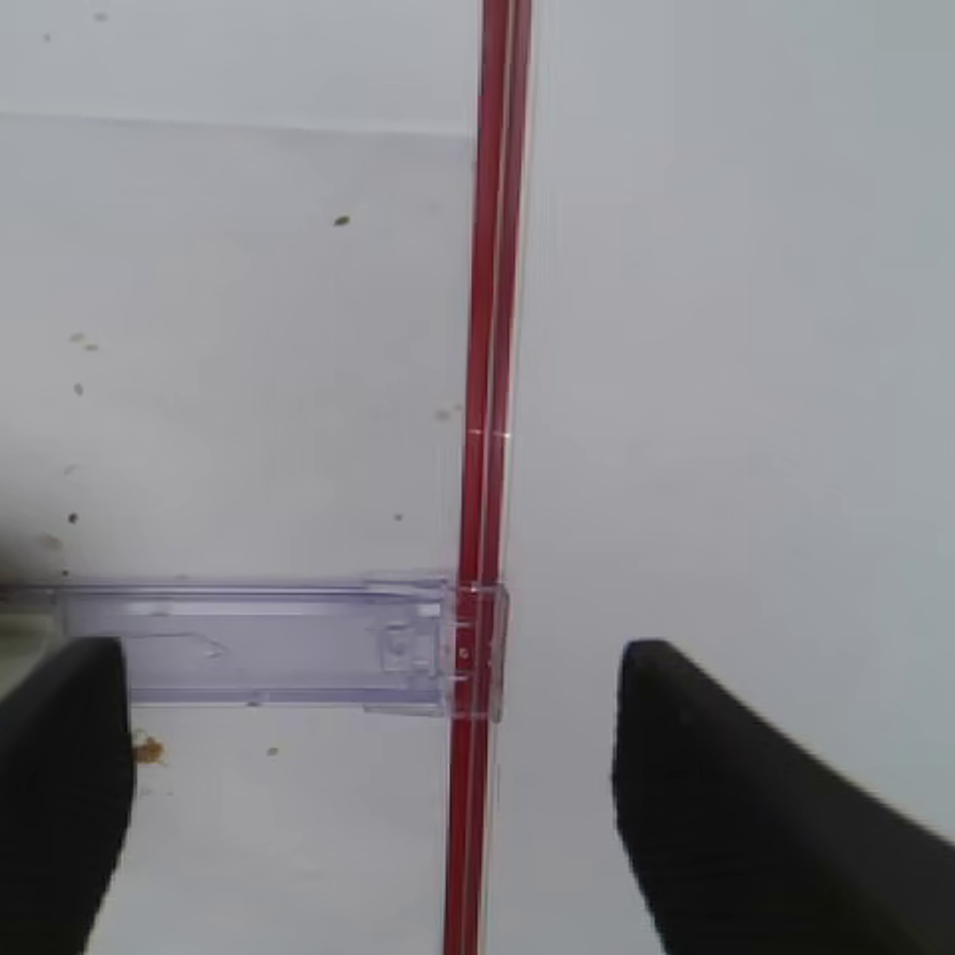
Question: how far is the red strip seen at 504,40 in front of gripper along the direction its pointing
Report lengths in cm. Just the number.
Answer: 12.8

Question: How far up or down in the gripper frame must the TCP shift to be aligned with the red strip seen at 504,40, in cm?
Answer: up: 7.8

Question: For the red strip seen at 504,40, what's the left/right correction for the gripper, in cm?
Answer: right: 2.9

